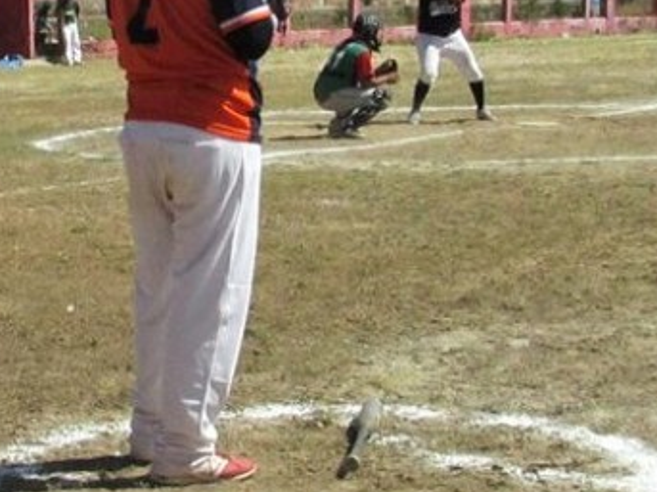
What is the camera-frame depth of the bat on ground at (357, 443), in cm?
585.4
